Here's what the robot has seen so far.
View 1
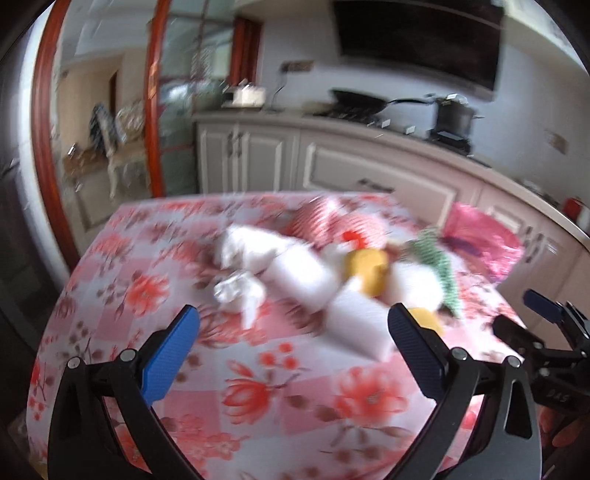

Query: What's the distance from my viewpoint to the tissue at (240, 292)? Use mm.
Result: 254 millimetres.
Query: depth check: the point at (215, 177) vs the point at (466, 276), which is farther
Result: The point at (215, 177).
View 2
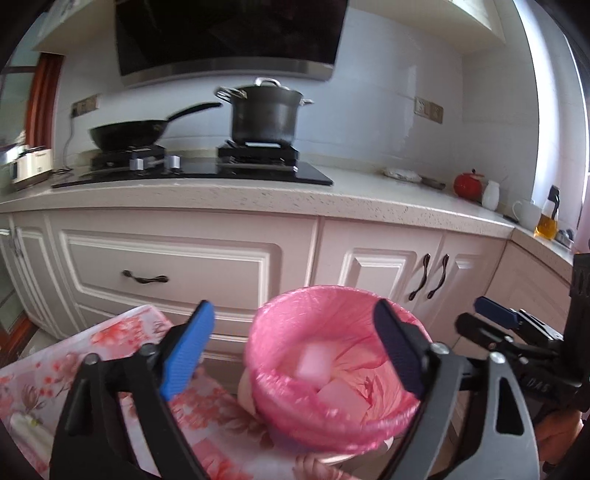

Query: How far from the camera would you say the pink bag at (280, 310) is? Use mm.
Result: 313 millimetres.
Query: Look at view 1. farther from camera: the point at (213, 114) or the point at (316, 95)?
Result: The point at (316, 95).
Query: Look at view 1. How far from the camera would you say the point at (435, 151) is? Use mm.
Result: 598 millimetres.
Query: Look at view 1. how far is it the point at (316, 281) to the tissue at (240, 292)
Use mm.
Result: 94 millimetres.
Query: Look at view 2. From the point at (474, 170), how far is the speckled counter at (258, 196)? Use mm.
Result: 935 millimetres.
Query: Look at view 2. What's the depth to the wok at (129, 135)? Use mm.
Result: 488 millimetres.
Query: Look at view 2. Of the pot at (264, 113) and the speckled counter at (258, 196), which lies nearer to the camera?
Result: The speckled counter.
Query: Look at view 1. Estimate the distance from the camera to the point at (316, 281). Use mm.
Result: 279 millimetres.
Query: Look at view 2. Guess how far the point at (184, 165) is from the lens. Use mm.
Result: 513 millimetres.
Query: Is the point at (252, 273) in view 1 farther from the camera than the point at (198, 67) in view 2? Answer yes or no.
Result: No.
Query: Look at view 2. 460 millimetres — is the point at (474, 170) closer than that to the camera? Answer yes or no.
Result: No.
